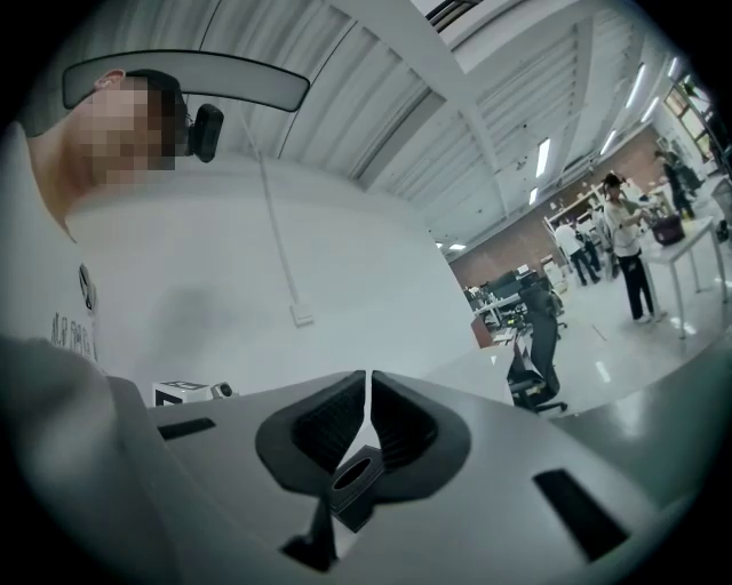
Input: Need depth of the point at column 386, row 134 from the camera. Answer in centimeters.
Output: 122
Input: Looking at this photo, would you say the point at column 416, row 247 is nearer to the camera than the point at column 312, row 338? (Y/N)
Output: N
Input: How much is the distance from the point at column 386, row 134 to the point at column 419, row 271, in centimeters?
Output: 129
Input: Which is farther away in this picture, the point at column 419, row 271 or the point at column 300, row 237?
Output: point at column 419, row 271
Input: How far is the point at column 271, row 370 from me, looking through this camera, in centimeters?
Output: 54
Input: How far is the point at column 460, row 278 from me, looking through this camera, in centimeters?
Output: 583
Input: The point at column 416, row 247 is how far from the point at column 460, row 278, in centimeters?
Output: 500
